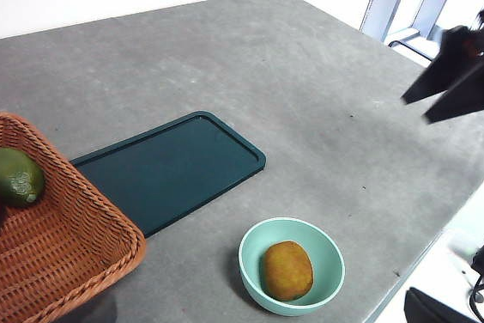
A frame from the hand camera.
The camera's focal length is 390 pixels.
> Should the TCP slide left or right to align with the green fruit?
Confirmed: left.
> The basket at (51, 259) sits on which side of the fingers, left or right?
Confirmed: left.
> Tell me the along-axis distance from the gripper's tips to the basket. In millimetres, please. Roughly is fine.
Looks like 273 mm.
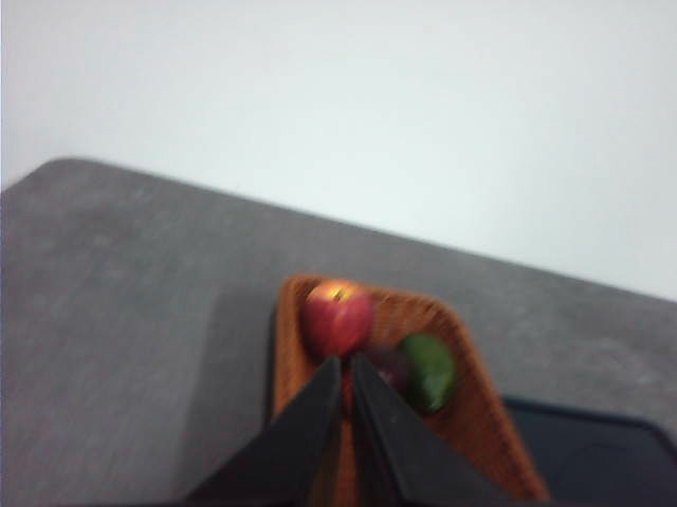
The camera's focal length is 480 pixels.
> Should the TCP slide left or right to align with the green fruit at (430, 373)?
Confirmed: right.
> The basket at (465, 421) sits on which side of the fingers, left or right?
Confirmed: right.
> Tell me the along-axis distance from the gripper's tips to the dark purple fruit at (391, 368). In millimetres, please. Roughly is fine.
Looks like 235 mm.
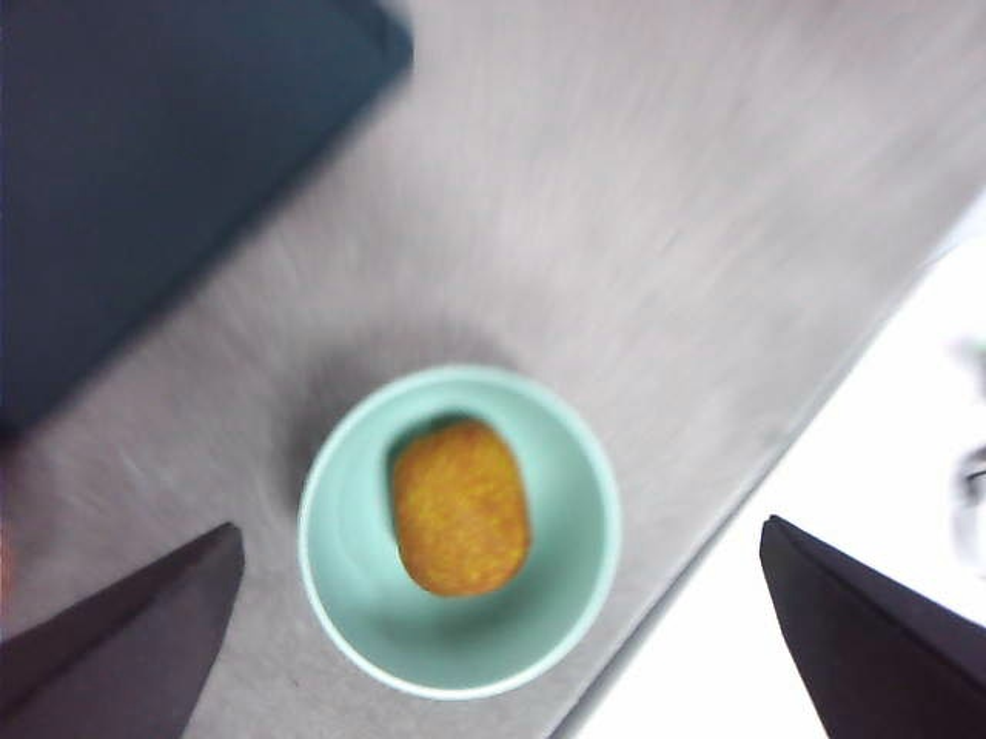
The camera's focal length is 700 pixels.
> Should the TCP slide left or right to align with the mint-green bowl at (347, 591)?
Confirmed: left.
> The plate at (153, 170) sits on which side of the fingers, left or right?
Confirmed: left.
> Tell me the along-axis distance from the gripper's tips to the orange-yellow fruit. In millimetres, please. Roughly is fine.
Looks like 139 mm.
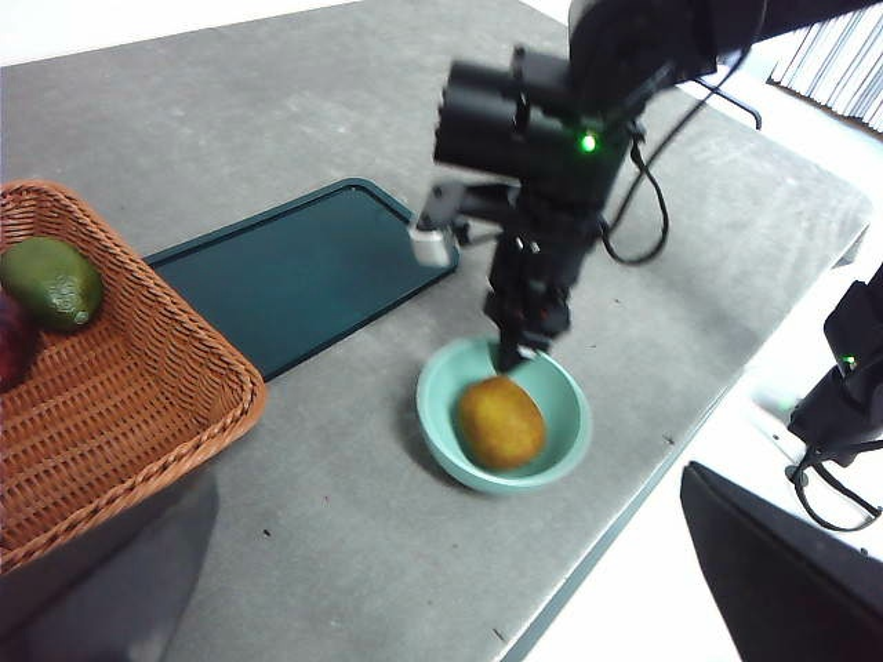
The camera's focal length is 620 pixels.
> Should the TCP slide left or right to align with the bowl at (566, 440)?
Confirmed: right.
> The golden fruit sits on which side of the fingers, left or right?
Confirmed: right.
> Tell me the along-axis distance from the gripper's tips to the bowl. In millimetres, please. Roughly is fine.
Looks like 284 mm.
